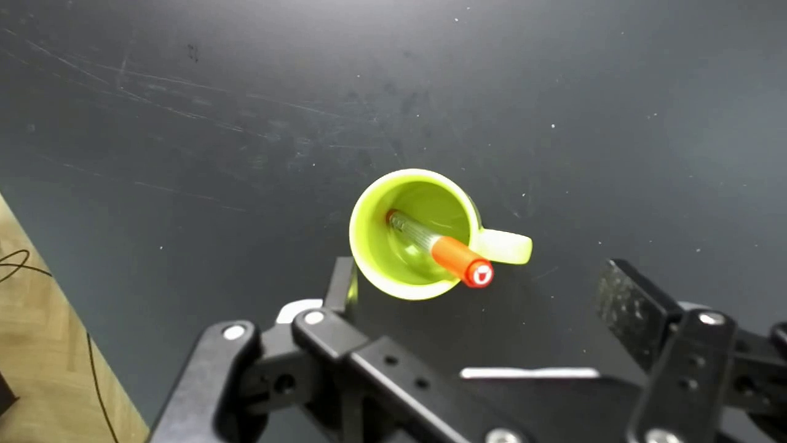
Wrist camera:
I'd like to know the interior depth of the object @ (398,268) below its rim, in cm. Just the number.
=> 9.4
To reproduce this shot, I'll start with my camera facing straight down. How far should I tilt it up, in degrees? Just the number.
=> 14
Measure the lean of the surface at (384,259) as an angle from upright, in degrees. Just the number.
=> 1
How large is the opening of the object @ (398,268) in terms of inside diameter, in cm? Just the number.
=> 7.8
